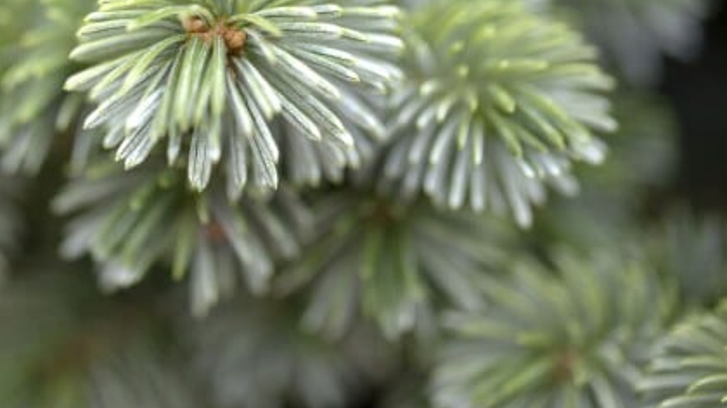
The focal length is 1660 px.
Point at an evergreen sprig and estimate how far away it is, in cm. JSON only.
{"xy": [236, 51], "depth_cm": 15.8}
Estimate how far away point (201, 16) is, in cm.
15.9
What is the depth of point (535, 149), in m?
0.17
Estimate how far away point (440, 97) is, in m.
0.17
